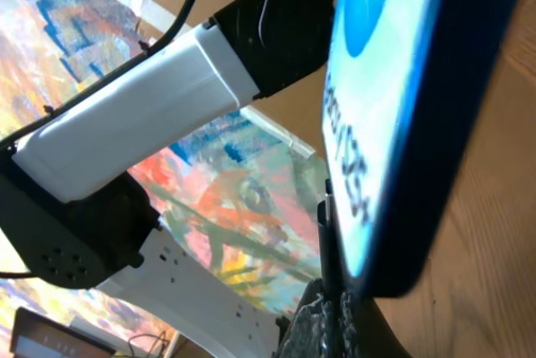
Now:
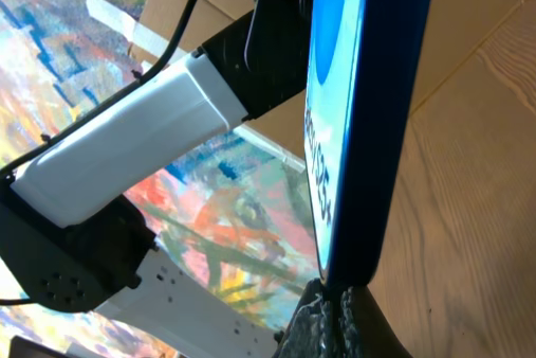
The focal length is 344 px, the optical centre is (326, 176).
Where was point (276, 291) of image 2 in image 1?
[277, 275]
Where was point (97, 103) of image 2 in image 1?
[103, 76]
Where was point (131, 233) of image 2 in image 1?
[135, 212]
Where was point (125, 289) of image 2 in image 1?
[127, 268]
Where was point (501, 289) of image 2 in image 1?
[509, 285]
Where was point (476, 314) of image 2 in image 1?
[482, 308]
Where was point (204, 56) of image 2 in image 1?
[216, 28]
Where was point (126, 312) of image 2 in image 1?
[128, 291]
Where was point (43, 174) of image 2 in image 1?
[46, 146]
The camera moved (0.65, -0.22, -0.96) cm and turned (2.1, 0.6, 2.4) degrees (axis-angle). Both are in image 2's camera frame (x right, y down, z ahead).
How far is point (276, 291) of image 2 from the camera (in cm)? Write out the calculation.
In image 1: (277, 275)
Lens distortion: small
Without the rotation = (277, 275) rotated by (-2.1, -0.6, -2.4) degrees = (277, 291)
Shift in x = 277 - 276 = 1 px, too small to triangulate
Depth by eye ≈ 124.2 cm
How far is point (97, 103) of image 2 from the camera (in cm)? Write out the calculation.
In image 1: (103, 76)
Lens distortion: small
Without the rotation = (103, 76) rotated by (-2.1, -0.6, -2.4) degrees = (96, 98)
Shift in y = 98 - 103 = -5 px, too small to triangulate
Depth by eye ≈ 83.9 cm
